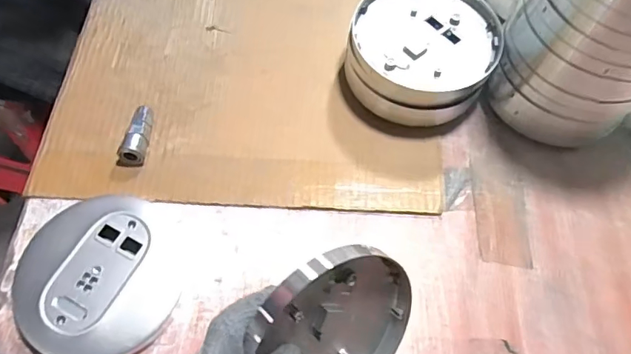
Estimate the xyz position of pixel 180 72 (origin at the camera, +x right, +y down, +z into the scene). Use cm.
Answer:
(-13.9, -10.7, 49.8)

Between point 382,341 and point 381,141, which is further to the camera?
point 381,141

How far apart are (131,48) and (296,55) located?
17.3 centimetres

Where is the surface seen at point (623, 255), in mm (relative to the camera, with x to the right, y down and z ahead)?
(266, 67, 434)

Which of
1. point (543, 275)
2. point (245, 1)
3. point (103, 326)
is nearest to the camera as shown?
point (103, 326)

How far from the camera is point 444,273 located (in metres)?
0.422

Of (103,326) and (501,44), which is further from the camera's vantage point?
(501,44)

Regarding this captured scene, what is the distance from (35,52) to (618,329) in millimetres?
725

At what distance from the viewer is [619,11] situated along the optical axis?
356 mm

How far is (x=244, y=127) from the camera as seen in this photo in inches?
18.95

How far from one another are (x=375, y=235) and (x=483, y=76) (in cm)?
17.3

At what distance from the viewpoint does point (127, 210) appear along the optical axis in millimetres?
418

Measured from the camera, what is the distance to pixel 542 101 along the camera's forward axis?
17.55 inches

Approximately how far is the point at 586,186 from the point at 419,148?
0.512 ft

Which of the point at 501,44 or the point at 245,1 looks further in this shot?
the point at 245,1

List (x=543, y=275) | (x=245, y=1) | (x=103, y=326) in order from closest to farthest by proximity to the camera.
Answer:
(x=103, y=326)
(x=543, y=275)
(x=245, y=1)

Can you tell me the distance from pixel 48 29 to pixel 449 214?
1.868ft

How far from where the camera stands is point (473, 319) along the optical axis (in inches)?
16.02

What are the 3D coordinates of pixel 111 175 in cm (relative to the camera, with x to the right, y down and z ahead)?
(-18.7, -0.1, 44.9)

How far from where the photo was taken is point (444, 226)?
1.447 feet

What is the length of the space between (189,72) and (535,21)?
32.6 centimetres

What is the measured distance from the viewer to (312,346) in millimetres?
341

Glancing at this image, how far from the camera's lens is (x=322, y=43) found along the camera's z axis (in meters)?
0.519
